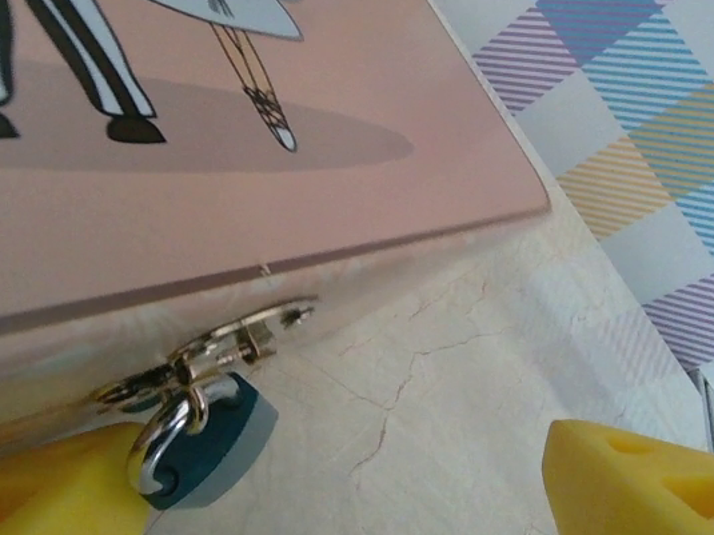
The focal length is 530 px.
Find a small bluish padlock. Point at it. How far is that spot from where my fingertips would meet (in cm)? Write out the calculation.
Where the fingertips would meet: at (349, 449), depth ≈ 9.3 cm
Small bluish padlock: at (179, 468), depth ≈ 7.7 cm
Forward = object depth − fingertip depth = 7.7 − 9.3 = -1.6 cm
Right of the fingertips ≈ -2.5 cm
Down from the fingertips ≈ -0.3 cm
Straight-line distance = √(forward² + right² + down²) = √((-1.6)² + (-2.5)² + (-0.3)²) = 3.0 cm
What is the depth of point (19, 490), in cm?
6.9
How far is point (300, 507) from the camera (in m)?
0.145
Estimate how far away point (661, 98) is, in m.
0.540
